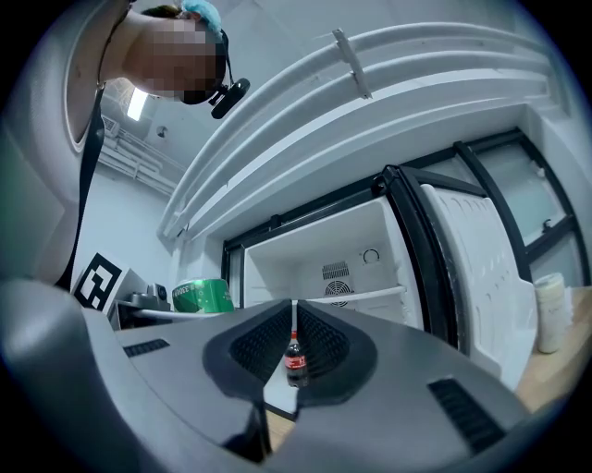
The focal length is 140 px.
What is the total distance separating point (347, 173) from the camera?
2.870ft

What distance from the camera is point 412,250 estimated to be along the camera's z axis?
16.1 cm

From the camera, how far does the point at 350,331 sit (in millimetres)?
60

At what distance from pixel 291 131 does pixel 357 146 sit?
416mm

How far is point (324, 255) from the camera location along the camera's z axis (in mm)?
454

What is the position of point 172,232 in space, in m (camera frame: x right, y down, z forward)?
(-1.891, -0.013, 1.707)

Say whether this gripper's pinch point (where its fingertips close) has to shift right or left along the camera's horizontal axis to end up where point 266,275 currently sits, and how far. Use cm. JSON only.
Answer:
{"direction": "left", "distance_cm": 8.6}

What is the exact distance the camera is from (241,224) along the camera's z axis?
138.7 cm

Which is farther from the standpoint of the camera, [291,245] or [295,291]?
[295,291]

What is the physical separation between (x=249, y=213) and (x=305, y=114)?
90.3 centimetres

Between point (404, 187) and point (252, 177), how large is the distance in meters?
1.179

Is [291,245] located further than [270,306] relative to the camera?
Yes

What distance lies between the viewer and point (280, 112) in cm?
67.7

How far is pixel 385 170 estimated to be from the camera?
181mm

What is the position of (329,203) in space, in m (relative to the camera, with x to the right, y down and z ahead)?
(0.254, -0.231, 1.060)

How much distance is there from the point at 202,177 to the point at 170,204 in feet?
1.794

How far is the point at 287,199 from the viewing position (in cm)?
108.6

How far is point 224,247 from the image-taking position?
1691 mm

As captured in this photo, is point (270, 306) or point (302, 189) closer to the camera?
point (270, 306)

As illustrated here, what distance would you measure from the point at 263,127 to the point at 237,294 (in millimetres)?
1573

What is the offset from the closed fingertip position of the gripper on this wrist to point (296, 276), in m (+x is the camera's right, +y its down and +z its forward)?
(0.004, 0.107, 0.393)

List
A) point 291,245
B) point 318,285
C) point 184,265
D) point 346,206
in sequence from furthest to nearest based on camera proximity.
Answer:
point 184,265 → point 318,285 → point 291,245 → point 346,206

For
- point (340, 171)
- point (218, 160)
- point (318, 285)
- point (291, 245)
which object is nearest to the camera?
point (291, 245)

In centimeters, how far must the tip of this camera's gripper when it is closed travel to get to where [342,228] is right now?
22.8

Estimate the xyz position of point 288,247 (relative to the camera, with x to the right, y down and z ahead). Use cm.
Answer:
(-2.4, 3.7, 37.2)

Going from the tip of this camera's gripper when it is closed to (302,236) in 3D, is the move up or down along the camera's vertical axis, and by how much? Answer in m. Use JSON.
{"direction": "up", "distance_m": 0.047}

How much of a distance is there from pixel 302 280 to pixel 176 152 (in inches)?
112.56
